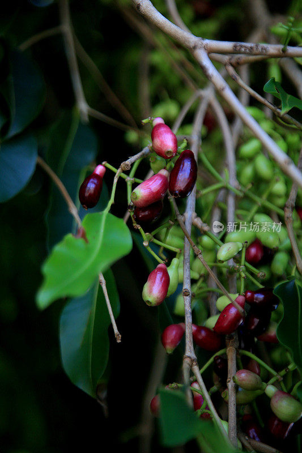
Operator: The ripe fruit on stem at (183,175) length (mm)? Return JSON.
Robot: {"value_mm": 22}
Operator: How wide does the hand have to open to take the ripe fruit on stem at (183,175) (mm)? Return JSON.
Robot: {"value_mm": 12}
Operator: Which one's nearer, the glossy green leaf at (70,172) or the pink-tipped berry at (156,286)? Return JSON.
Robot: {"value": "pink-tipped berry"}
